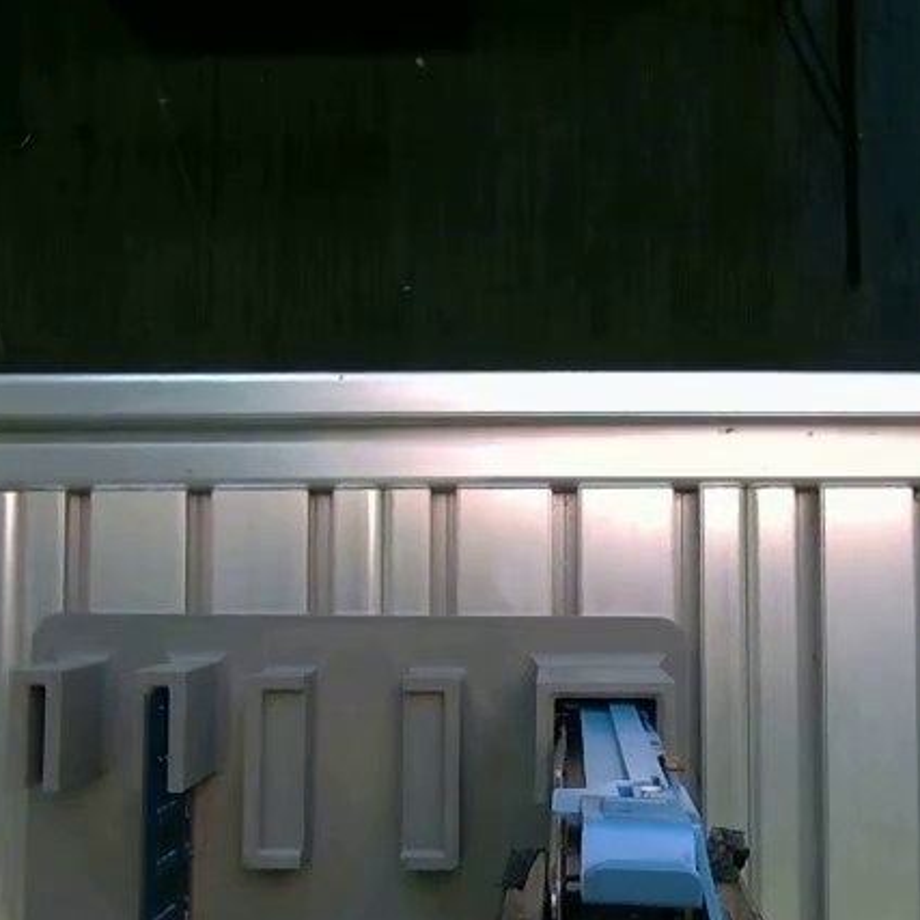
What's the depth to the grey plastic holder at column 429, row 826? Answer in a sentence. From the viewpoint of this photo, the grey plastic holder at column 429, row 826 is 257 mm away.
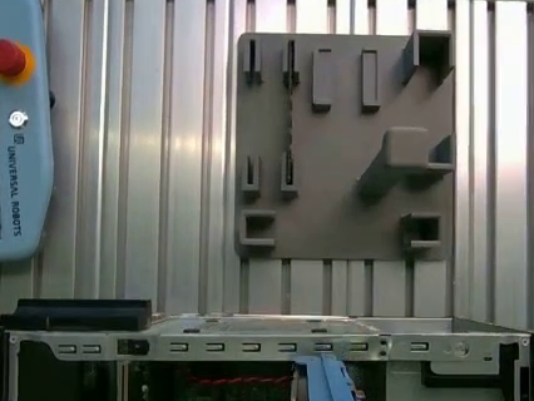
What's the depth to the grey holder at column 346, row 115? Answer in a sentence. From the viewpoint of this photo, the grey holder at column 346, row 115 is 471 mm away.
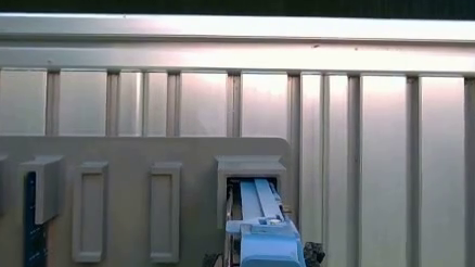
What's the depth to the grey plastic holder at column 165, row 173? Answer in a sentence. From the viewpoint of this photo, the grey plastic holder at column 165, row 173 is 262 mm away.
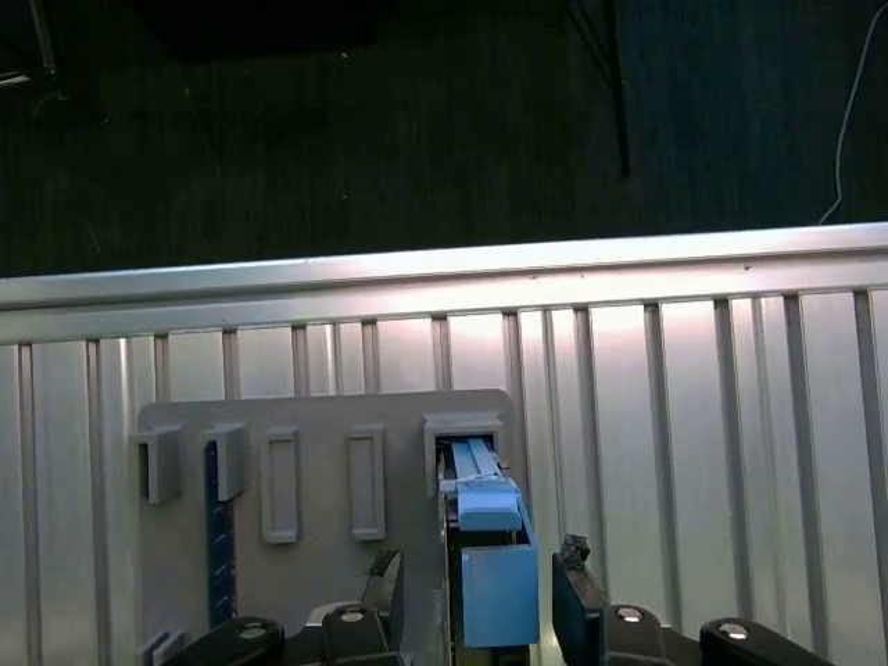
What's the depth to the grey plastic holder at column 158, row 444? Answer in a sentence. From the viewpoint of this photo, the grey plastic holder at column 158, row 444 is 278 mm away.
